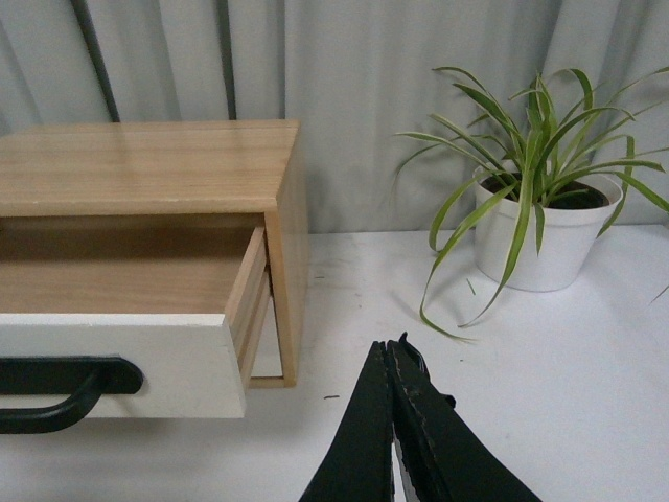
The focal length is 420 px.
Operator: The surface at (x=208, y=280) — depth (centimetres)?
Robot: Estimated at 36.9 cm.
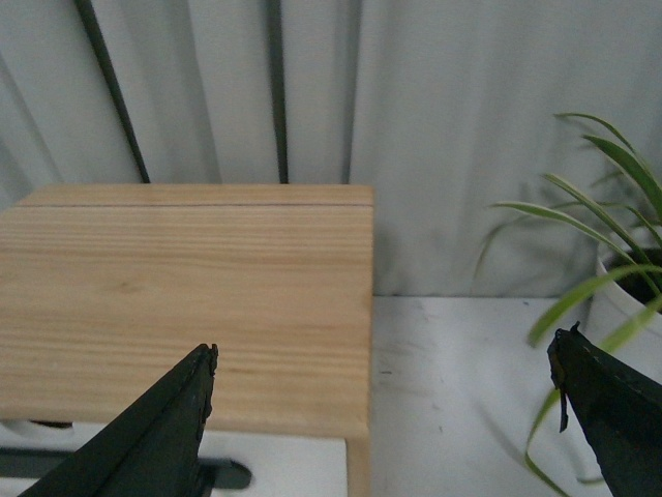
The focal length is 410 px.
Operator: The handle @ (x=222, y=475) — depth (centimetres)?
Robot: Estimated at 21.9 cm.
